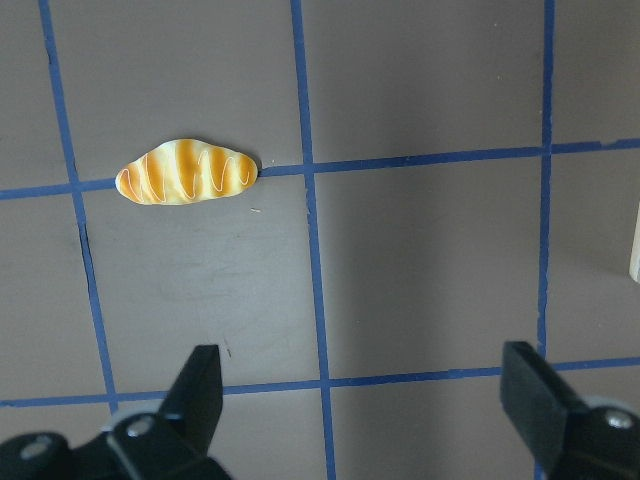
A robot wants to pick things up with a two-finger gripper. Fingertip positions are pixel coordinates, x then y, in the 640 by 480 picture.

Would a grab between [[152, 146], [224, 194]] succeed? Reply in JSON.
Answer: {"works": false, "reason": "finger_hits_object"}

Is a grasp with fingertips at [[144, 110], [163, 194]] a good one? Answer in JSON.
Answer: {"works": false, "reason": "finger_hits_object"}

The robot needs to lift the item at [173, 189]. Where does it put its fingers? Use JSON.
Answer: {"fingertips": [[179, 128], [198, 211]]}

